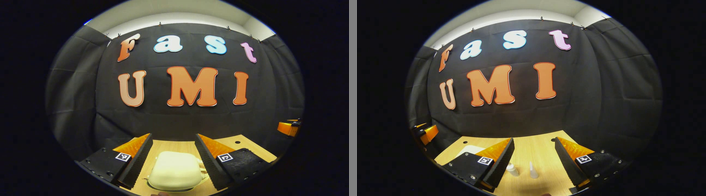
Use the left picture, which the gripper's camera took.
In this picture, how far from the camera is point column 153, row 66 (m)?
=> 0.625
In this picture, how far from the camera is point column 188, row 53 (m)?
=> 0.585
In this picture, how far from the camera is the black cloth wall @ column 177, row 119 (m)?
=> 0.685
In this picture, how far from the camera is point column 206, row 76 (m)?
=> 0.589
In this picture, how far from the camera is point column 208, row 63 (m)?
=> 0.573
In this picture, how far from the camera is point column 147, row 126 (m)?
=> 0.717
